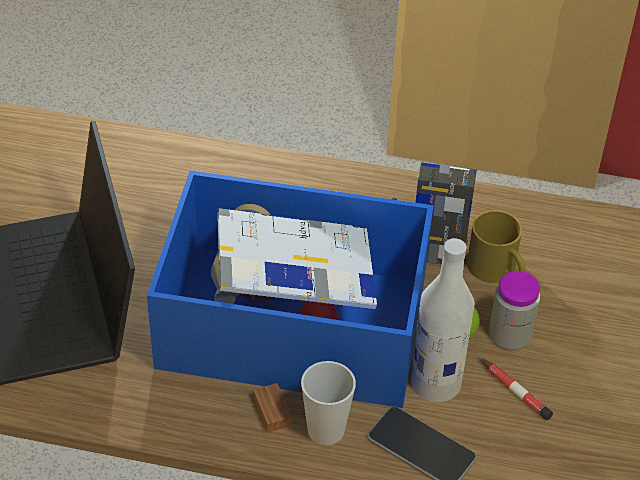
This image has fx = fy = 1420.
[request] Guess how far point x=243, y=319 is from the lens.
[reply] about 6.6 feet
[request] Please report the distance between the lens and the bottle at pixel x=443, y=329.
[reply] about 6.5 feet
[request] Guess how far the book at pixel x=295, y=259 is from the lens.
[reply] about 6.9 feet
